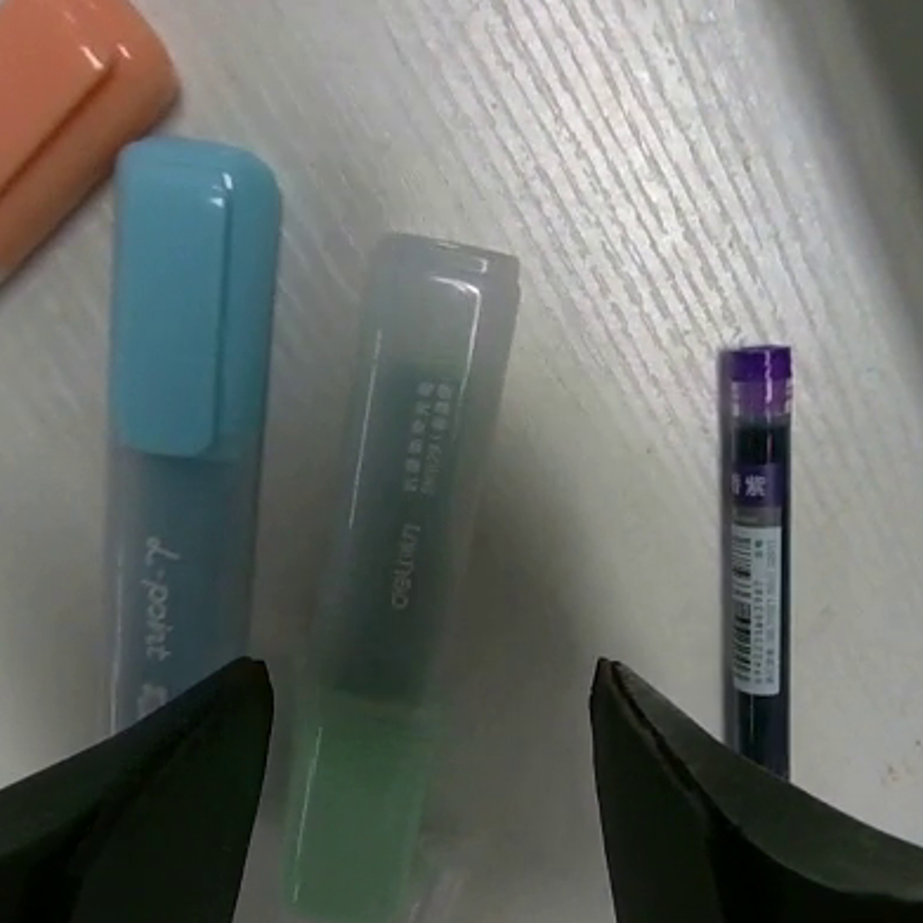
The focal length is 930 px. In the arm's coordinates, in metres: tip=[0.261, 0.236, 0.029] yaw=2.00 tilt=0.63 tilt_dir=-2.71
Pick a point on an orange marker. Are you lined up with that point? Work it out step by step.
Orange marker: at (20, 128)
Spot straight below the gripper: (431, 666)
Offset right in the picture ~ -0.056 m
Offset up in the picture ~ 0.082 m
Picture right, in the arm's axes = (cos(yaw), sin(yaw)) = (cos(2.00), sin(2.00)) = (-0.416, 0.909)
Picture up, in the arm's axes = (-sin(yaw), cos(yaw)) = (-0.909, -0.416)
Move = offset right * picture right + offset up * picture up = -0.056 * (-0.416, 0.909) + 0.082 * (-0.909, -0.416) = (-0.051, -0.085) m
New position = tip + move = (0.261, 0.236) + (-0.051, -0.085) = (0.210, 0.151) m
Distance to move = sqrt((-0.051)**2 + (-0.085)**2) = 0.099 m
Lined up (within 0.02 m)? 0.099 >= 0.02, so no
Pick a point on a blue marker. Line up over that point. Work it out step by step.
Blue marker: at (197, 201)
Spot straight below the gripper: (431, 666)
Offset right in the picture ~ -0.033 m
Offset up in the picture ~ 0.072 m
Picture right, in the arm's axes = (cos(yaw), sin(yaw)) = (cos(2.00), sin(2.00)) = (-0.416, 0.909)
Picture up, in the arm's axes = (-sin(yaw), cos(yaw)) = (-0.909, -0.416)
Move = offset right * picture right + offset up * picture up = -0.033 * (-0.416, 0.909) + 0.072 * (-0.909, -0.416) = (-0.052, -0.060) m
New position = tip + move = (0.261, 0.236) + (-0.052, -0.060) = (0.209, 0.176) m
Distance to move = sqrt((-0.052)**2 + (-0.060)**2) = 0.079 m
Lined up before moving (within 0.02 m)? 0.079 >= 0.02, so no
